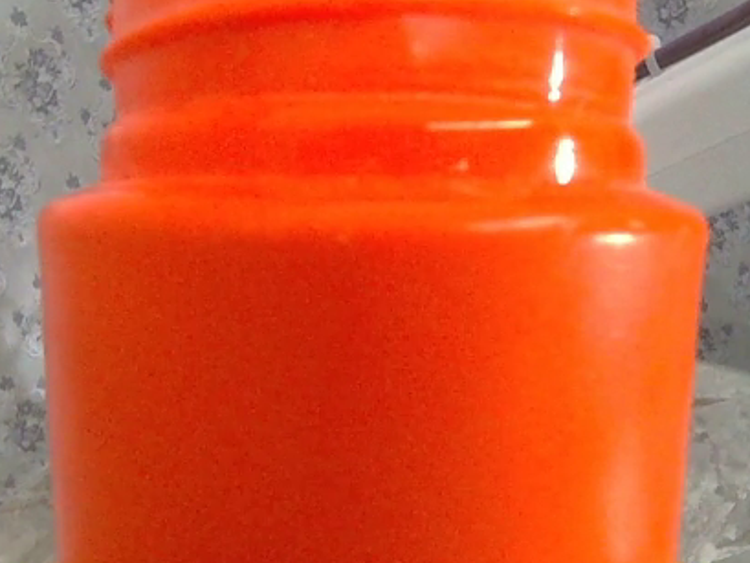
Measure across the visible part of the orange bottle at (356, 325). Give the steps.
Actual size ≈ 5.1 cm
Endpoints: (44, 325), (697, 325)
Size in pixels = 697 - 44 = 653 px
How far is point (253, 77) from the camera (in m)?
0.051
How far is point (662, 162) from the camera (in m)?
0.256
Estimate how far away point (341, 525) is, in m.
0.048
